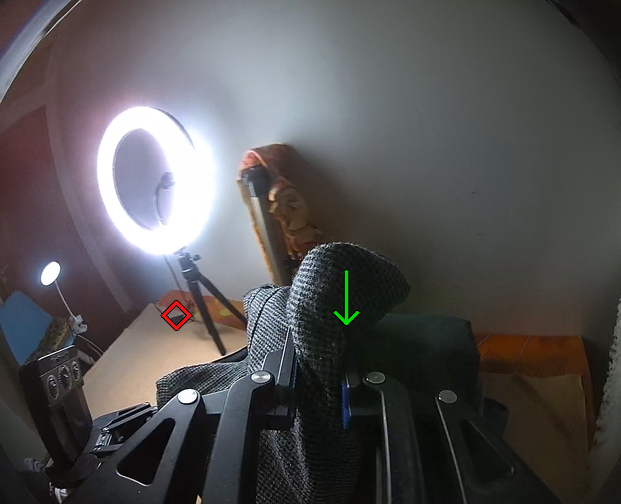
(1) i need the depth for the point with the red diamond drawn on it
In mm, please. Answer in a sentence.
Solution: The scene depth at the point with the red diamond drawn on it is 610 mm.
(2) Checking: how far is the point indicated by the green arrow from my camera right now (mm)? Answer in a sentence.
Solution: The camera sees the point indicated by the green arrow at a depth of 104 mm.
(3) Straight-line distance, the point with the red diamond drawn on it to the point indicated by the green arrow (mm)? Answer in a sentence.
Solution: Straight-line distance, the point with the red diamond drawn on it to the point indicated by the green arrow: 661 mm.
